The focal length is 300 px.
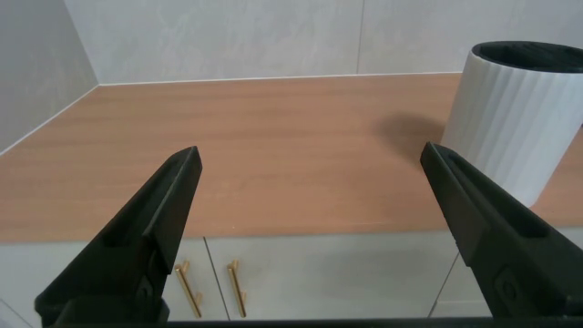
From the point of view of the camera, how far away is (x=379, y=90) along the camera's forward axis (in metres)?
0.789

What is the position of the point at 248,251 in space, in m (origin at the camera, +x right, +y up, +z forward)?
(-0.059, -0.121, 0.424)

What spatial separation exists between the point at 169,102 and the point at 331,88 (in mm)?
426

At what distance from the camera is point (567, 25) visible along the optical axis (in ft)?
2.760

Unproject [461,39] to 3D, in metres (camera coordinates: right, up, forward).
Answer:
(0.494, 0.366, 0.844)

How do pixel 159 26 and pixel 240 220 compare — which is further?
pixel 159 26

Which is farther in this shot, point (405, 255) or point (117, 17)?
point (117, 17)

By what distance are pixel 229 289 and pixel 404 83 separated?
2.303 ft

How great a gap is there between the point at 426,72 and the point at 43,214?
97.6 cm

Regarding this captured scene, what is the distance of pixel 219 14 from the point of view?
782 mm

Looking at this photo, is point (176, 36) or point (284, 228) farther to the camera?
point (176, 36)

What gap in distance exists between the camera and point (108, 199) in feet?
1.508

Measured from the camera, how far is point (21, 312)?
0.526 m

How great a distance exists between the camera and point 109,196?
1.535 ft

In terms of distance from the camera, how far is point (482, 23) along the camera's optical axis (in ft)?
2.696

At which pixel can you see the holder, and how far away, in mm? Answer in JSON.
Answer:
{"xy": [515, 114], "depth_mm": 337}

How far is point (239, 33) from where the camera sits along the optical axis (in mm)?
813

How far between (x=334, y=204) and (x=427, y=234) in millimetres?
133
